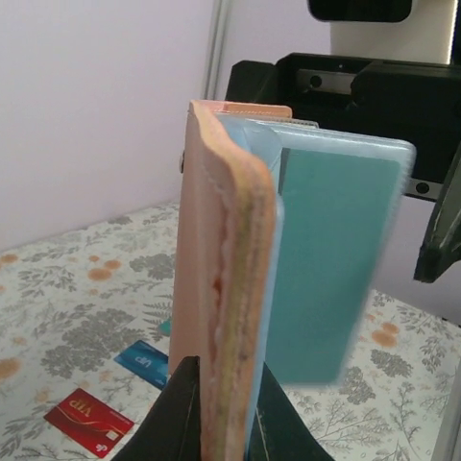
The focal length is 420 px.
sideways offset of the small red card seen at 93,424 from fingertips:
13.8 centimeters to the left
end effector advance needed to reach the small red card seen at 93,424:
24.4 centimeters
Cam view up-or-down from the tool axis for the tan outer cover seen at 224,340:
up
